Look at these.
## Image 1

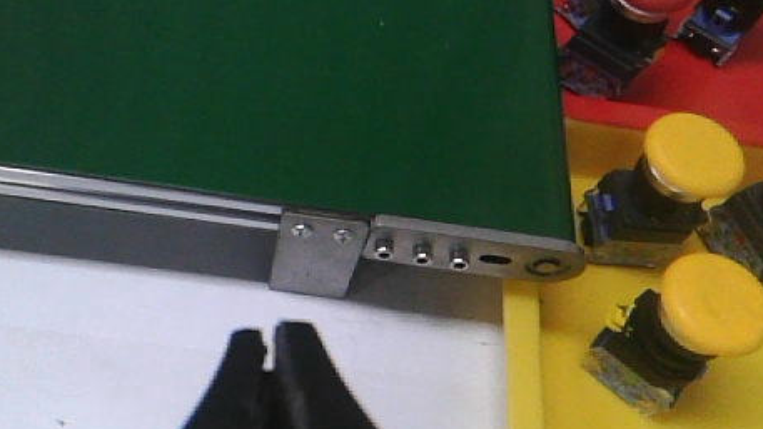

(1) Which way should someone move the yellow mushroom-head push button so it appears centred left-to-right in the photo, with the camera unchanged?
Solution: left
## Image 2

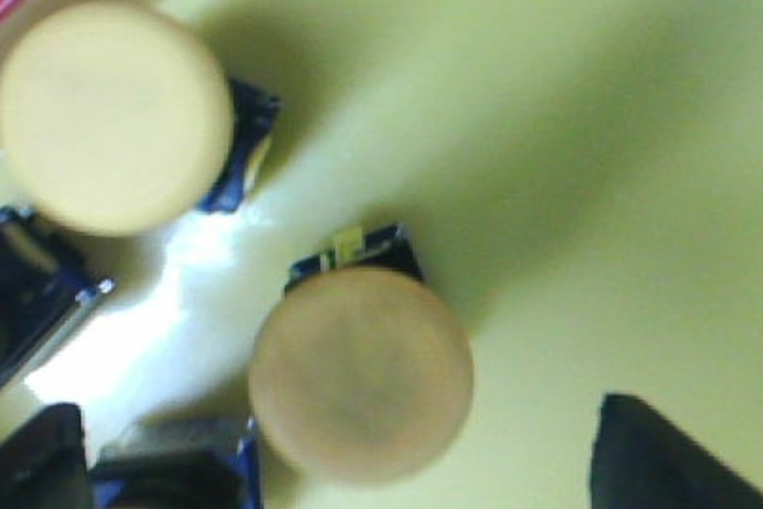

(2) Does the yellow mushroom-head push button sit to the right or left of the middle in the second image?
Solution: left
